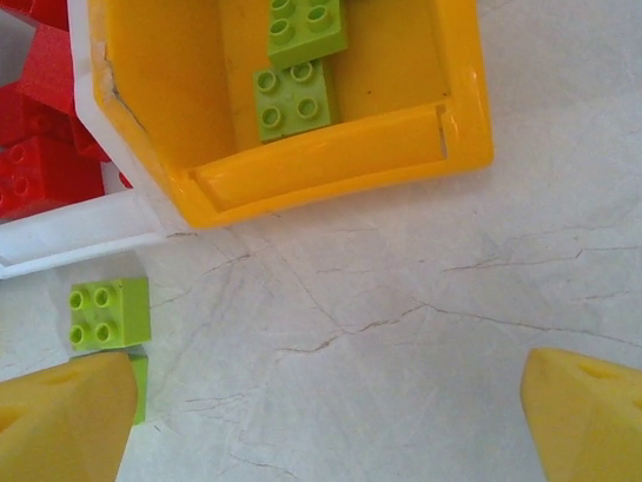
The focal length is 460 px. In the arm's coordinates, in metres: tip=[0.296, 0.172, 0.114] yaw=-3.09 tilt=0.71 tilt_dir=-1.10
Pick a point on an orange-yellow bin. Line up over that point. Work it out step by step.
Orange-yellow bin: at (181, 51)
Spot straight below the gripper: (409, 328)
Offset right in the picture ≈ -0.080 m
Offset up in the picture ≈ 0.113 m
Picture right, in the arm's axes = (cos(yaw), sin(yaw)) = (cos(-3.09), sin(-3.09)) = (-0.999, -0.052)
Picture up, in the arm's axes = (-sin(yaw), cos(yaw)) = (0.052, -0.999)
Move = offset right × picture right + offset up × picture up = -0.080 × (-0.999, -0.052) + 0.113 × (0.052, -0.999) = (0.086, -0.109) m
Goal = tip + move = (0.296, 0.172) + (0.086, -0.109) = (0.382, 0.063) m
Distance to move = √(0.086² + (-0.109)²) = 0.139 m
Lined up already (within 0.02 m)? 0.139 ≥ 0.02, so no
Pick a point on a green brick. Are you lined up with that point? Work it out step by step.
Green brick: at (108, 310)
Spot straight below the gripper: (409, 328)
Offset right in the picture ≈ -0.136 m
Offset up in the picture ≈ 0.006 m
Picture right, in the arm's axes = (cos(yaw), sin(yaw)) = (cos(-3.09), sin(-3.09)) = (-0.999, -0.052)
Picture up, in the arm's axes = (-sin(yaw), cos(yaw)) = (0.052, -0.999)
Move = offset right × picture right + offset up × picture up = -0.136 × (-0.999, -0.052) + 0.006 × (0.052, -0.999) = (0.136, 0.001) m
Goal = tip + move = (0.296, 0.172) + (0.136, 0.001) = (0.432, 0.173) m
Distance to move = √(0.136² + 0.001²) = 0.136 m
Lined up (within 0.02 m)? 0.136 ≥ 0.02, so no
